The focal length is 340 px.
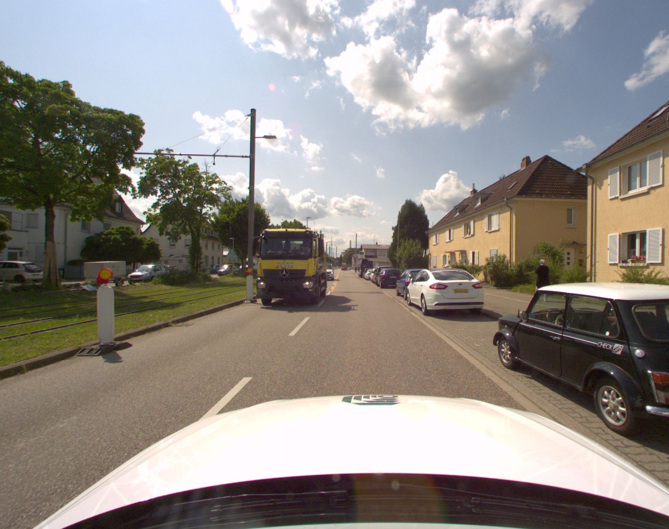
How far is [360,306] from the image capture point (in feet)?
44.8

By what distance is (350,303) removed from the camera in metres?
14.8

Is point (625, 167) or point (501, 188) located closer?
point (625, 167)

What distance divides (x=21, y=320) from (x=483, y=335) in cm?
1318

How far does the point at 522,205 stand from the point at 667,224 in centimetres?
1164

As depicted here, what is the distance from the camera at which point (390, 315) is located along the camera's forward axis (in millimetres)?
11012

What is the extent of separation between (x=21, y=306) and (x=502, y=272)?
2346cm

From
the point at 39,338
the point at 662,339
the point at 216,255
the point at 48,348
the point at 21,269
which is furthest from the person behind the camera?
the point at 216,255

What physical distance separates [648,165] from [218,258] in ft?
235

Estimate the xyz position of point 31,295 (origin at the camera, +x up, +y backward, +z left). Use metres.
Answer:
(-1.37, -16.67, 13.41)

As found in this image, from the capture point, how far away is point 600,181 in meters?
15.2

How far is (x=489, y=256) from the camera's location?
1072 inches

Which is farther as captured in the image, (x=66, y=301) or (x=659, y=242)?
(x=66, y=301)

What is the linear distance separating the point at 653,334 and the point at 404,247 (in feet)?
162

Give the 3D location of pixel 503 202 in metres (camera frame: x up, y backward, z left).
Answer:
(4.51, -24.58, -12.70)

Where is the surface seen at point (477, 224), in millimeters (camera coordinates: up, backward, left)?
(3532, -29666, -12905)

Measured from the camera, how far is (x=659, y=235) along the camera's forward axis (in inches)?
469

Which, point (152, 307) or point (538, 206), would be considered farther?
point (538, 206)

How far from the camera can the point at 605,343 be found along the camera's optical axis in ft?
9.92

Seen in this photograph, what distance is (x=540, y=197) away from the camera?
22.7 m

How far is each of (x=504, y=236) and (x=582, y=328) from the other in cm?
2347

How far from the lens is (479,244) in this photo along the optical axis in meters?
29.3

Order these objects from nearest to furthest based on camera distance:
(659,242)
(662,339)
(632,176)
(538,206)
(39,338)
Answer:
(662,339) < (39,338) < (659,242) < (632,176) < (538,206)
